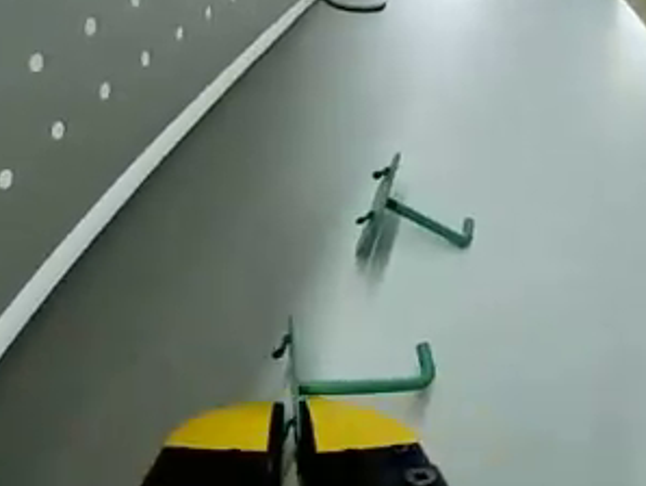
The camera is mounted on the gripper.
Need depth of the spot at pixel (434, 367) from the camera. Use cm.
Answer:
13.8 centimeters from the camera.
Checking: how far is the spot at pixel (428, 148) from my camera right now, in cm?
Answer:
It's roughly 21.0 centimeters from the lens.
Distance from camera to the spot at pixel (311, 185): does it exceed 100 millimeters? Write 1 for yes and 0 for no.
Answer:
1
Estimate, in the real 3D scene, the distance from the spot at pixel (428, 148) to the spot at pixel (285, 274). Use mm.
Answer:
~98 millimeters
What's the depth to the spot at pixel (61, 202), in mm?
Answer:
141 millimeters or so.
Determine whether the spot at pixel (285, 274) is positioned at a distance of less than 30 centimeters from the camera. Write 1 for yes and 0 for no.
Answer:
1
